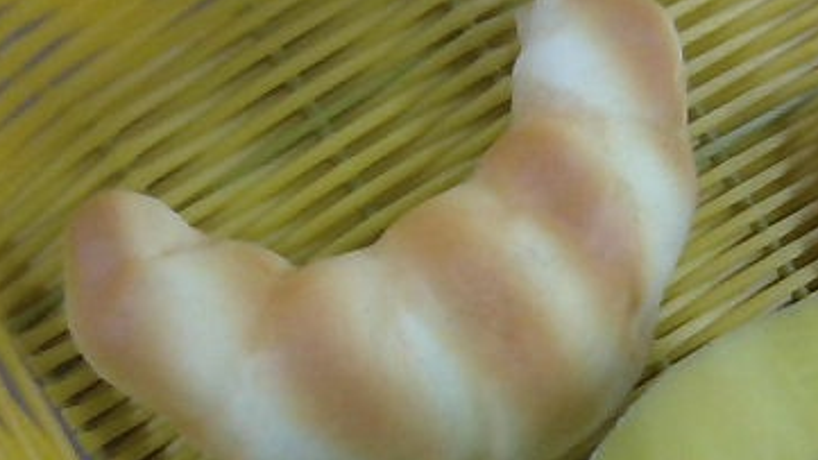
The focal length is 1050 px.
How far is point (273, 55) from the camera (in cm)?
20.3
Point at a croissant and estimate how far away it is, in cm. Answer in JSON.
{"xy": [433, 359], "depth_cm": 17.1}
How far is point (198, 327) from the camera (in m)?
0.168
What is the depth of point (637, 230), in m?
0.180
